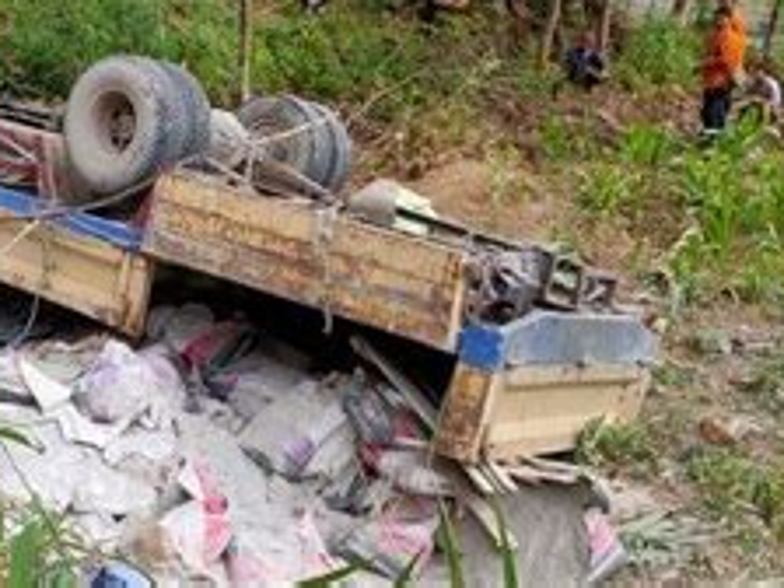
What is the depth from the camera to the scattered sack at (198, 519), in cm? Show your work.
Opposite edges: (214, 476), (181, 565)
True span parallel to the image plane ~ 30.4 cm
Apparent span = sqrt((214 - 181)**2 + (565 - 476)**2) = 95 px
Focal length ~ 1680 px
Depth = focal length * true span / apparent span = 1680 * 30.4 / 95 = 537.6 cm
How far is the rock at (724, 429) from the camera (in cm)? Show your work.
Opposite edges: (697, 427), (760, 429)
True span parallel to the image plane ~ 26.8 cm
Apparent span = sqrt((760 - 697)**2 + (429 - 427)**2) = 63 px
Depth = focal length * true span / apparent span = 1680 * 26.8 / 63 = 714.7 cm
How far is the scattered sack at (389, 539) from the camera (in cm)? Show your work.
Opposite edges: (341, 543), (435, 543)
True span parallel to the image plane ~ 31.5 cm
Apparent span = 435 - 341 = 94 px
Depth = focal length * true span / apparent span = 1680 * 31.5 / 94 = 563.0 cm
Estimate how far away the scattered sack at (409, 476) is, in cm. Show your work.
Opposite edges: (374, 468), (450, 479)
True span parallel to the image plane ~ 26.4 cm
Apparent span = sqrt((450 - 374)**2 + (479 - 468)**2) = 77 px
Depth = focal length * true span / apparent span = 1680 * 26.4 / 77 = 576.0 cm
